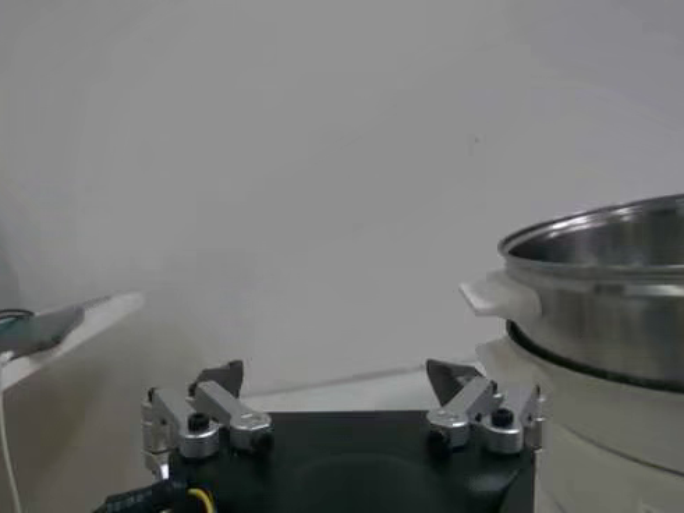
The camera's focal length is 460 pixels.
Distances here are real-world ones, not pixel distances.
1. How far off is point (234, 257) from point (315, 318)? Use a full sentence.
Point (315, 318) and point (234, 257) sit about 16.0 centimeters from each other.
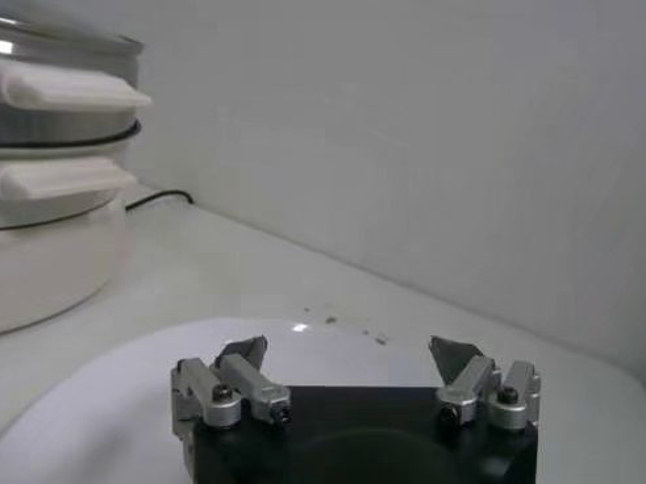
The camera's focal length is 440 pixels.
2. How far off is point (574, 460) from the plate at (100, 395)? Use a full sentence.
The plate at (100, 395) and point (574, 460) sit about 36.2 centimeters from each other.
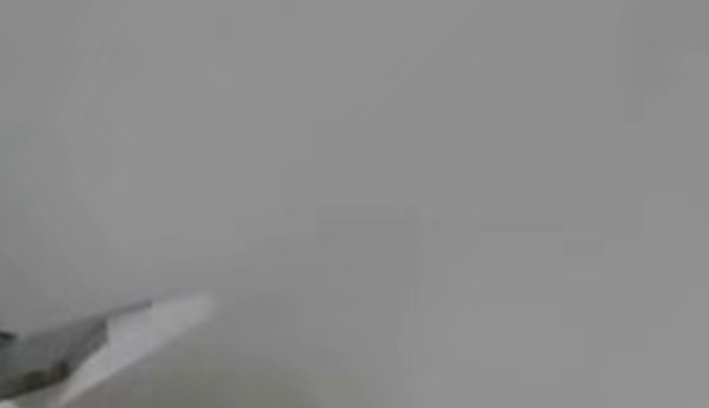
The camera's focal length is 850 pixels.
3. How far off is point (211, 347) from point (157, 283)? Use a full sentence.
Point (157, 283) and point (211, 347) sit about 7.6 centimeters from each other.
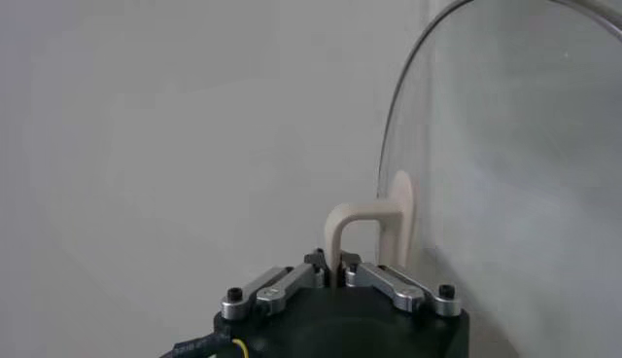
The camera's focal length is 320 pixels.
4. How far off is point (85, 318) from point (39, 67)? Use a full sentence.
Point (39, 67) and point (85, 318) sit about 46.5 centimeters from each other.
